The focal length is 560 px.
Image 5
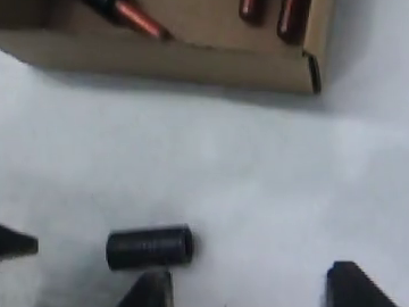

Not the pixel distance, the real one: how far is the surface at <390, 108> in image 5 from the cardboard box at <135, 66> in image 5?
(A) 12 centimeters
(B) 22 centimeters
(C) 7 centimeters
A

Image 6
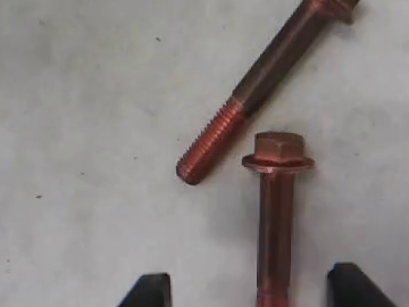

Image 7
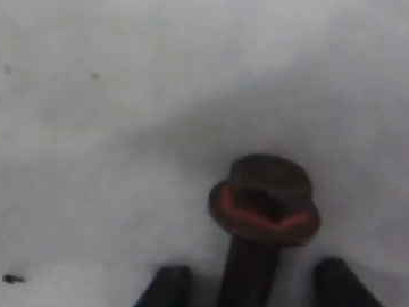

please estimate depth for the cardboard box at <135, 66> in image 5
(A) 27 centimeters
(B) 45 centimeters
A

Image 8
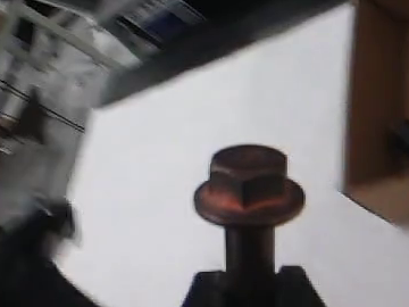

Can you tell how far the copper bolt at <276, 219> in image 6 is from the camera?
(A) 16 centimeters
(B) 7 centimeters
A

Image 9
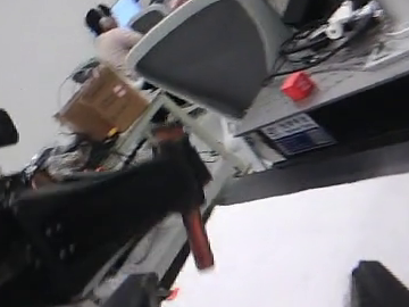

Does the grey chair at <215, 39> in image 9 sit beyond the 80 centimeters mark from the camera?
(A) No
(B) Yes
B

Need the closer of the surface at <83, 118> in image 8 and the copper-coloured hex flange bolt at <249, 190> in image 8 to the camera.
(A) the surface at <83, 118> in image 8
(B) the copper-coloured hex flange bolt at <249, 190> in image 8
B

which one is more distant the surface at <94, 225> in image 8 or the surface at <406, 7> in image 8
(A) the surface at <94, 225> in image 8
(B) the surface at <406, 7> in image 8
A

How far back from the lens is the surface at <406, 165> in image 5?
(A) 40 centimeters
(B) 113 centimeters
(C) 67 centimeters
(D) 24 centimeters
D

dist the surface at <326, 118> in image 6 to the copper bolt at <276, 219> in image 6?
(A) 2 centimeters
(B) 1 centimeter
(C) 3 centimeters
C

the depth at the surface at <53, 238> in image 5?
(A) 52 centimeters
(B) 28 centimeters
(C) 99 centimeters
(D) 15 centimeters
B

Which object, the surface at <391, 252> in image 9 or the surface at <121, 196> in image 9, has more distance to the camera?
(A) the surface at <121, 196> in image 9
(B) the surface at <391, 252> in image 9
B

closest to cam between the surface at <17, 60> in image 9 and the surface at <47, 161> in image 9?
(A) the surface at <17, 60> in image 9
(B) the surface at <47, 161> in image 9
B

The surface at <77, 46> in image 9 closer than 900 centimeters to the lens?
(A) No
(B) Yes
B

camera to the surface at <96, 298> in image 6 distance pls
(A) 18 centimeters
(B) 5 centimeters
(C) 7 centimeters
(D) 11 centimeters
A

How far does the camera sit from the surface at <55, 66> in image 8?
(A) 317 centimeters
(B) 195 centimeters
A

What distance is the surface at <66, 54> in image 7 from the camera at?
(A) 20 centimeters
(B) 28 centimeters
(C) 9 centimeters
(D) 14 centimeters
C

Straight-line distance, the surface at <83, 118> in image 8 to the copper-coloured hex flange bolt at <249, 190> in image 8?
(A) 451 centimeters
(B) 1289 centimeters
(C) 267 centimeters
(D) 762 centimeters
C

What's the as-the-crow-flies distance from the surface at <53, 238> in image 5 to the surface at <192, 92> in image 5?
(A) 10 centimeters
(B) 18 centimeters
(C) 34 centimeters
A

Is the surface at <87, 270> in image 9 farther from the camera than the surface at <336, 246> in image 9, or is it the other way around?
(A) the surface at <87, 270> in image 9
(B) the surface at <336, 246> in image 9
B

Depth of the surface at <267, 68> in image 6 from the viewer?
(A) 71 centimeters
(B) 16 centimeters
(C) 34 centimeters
B

